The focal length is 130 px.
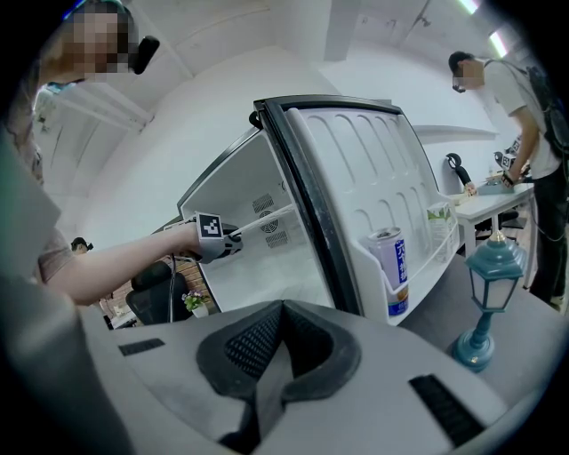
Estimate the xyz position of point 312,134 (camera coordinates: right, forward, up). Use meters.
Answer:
(0.044, 0.182, 0.153)

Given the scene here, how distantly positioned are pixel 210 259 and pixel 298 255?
0.298 m

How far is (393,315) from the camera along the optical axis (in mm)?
150

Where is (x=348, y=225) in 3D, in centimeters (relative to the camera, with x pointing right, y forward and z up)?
(9.3, 18.5, 0.9)

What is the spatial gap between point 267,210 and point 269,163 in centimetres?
18.6

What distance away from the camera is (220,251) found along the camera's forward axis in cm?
24.4

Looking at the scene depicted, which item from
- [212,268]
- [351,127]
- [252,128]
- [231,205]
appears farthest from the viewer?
[231,205]

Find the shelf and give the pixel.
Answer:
(266, 218)

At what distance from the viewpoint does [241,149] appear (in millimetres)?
247

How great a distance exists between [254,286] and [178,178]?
1.064 metres

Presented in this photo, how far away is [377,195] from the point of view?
20.0 centimetres

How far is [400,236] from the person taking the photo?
0.140 metres

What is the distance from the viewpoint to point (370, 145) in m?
0.202

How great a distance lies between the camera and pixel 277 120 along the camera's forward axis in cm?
16.3

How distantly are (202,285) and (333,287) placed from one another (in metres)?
1.246

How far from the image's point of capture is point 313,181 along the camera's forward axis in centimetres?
16.9

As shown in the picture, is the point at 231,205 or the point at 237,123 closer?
the point at 231,205

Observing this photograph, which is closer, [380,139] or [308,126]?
[308,126]

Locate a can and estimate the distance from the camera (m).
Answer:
(390, 267), 0.143 m
